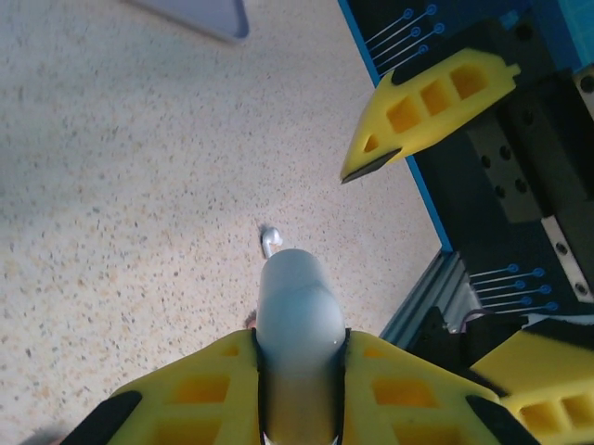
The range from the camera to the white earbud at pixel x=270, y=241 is 359 mm.
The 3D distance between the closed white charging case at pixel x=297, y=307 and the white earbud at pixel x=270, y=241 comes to 280 mm.
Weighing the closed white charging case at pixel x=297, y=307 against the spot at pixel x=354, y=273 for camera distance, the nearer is the closed white charging case at pixel x=297, y=307.
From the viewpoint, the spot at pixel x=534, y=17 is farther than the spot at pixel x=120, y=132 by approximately 300 mm.
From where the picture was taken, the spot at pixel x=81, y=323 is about 226 mm away.
